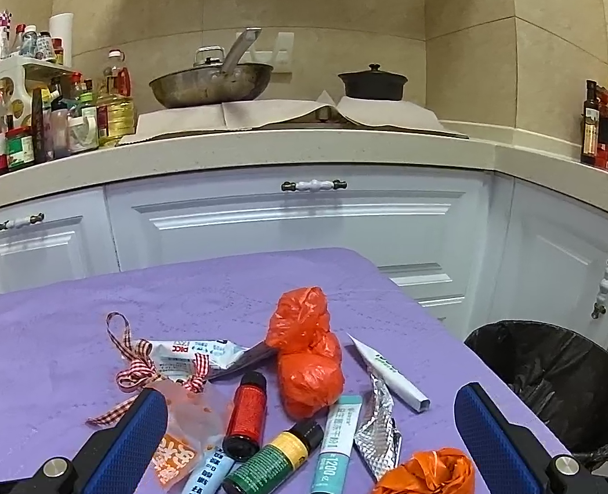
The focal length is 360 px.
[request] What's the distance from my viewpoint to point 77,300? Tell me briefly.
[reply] Looks like 392 mm.
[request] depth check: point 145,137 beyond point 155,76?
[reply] no
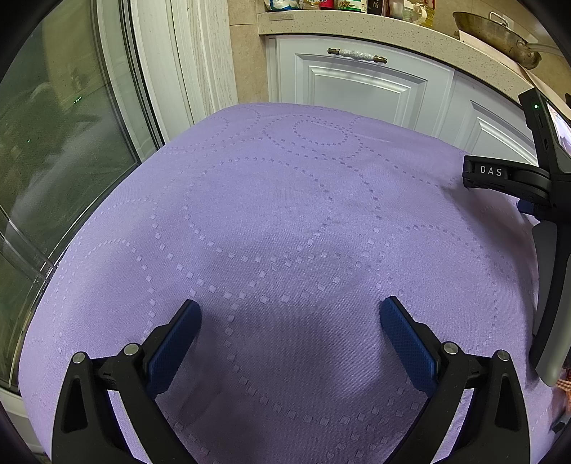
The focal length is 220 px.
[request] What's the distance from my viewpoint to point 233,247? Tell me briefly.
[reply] Looks like 129 mm.
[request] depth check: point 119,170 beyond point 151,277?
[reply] yes
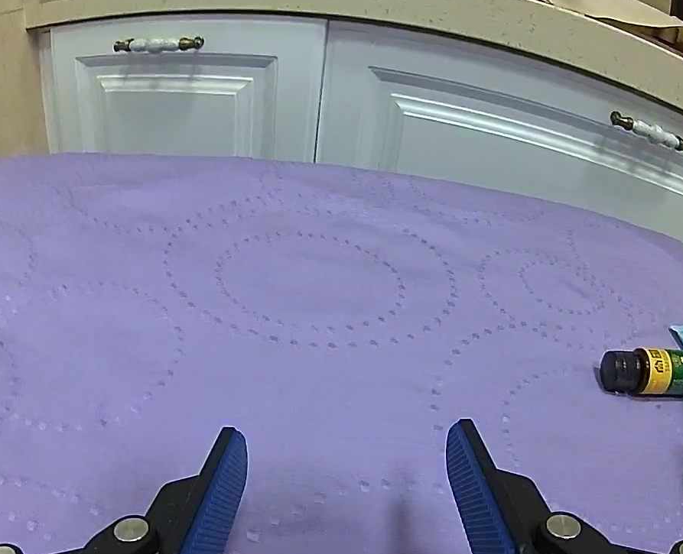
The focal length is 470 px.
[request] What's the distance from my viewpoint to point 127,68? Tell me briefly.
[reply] Looks like 522 mm.
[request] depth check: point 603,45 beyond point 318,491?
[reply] yes
